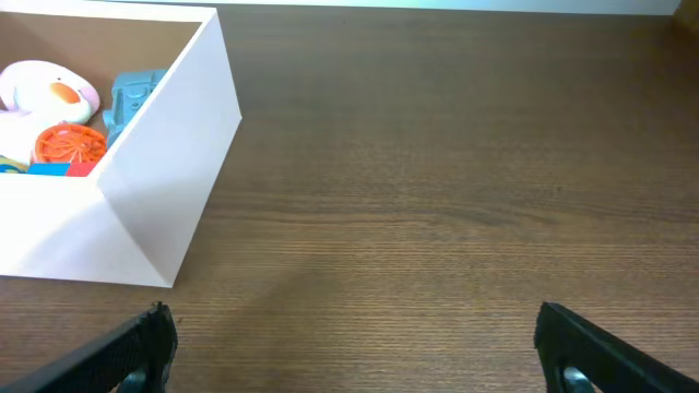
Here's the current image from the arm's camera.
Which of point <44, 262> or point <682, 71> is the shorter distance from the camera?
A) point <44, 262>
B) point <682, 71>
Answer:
A
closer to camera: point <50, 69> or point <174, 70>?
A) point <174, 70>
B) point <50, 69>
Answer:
A
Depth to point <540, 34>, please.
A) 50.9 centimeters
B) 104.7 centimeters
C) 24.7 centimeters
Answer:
A
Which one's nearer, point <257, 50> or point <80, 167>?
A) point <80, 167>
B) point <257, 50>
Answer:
A
